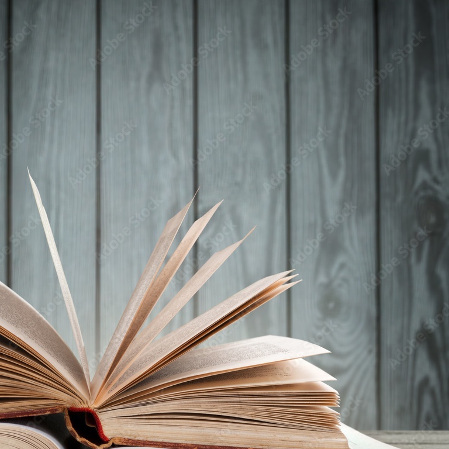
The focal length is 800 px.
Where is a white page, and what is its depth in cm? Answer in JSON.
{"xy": [62, 283], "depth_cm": 43.0}
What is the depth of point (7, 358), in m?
0.42
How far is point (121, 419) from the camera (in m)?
0.42
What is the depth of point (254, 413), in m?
0.43
